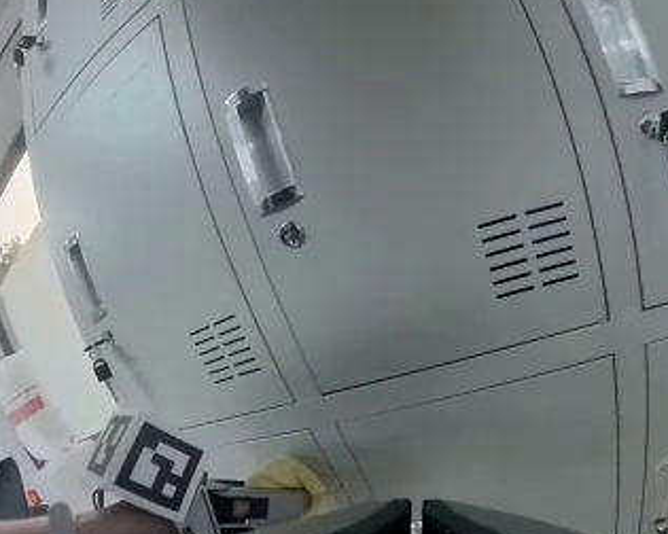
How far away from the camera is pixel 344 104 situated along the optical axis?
24.9 cm

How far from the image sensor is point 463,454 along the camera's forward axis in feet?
0.811

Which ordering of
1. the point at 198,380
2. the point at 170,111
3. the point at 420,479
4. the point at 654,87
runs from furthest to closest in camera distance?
the point at 198,380 > the point at 170,111 > the point at 420,479 > the point at 654,87

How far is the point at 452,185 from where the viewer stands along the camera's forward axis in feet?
0.747

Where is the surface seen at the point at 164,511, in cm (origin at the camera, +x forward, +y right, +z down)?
(18.9, -13.6, 16.5)

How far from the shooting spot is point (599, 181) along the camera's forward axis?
18.8cm

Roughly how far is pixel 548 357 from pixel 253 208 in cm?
27.5

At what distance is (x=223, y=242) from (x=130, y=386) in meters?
0.250

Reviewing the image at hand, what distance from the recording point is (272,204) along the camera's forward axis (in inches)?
10.97

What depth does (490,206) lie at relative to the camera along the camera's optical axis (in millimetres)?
219

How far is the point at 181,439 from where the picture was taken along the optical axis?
22.5 cm

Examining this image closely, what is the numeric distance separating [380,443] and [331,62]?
333 millimetres

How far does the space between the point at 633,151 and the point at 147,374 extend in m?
0.527

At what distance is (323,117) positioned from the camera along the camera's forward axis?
25.6 centimetres

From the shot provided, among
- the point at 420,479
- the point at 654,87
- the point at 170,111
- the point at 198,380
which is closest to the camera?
the point at 654,87

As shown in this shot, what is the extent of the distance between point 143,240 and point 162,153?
8.8 centimetres

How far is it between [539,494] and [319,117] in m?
0.404

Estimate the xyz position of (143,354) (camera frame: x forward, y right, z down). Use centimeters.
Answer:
(36.5, -22.9, 9.2)

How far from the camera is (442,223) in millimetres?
234

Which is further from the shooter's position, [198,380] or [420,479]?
[198,380]

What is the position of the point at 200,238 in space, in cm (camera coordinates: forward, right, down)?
(30.9, -12.4, -2.9)

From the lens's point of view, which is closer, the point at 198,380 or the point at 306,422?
the point at 306,422

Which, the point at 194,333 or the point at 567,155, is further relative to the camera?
the point at 194,333
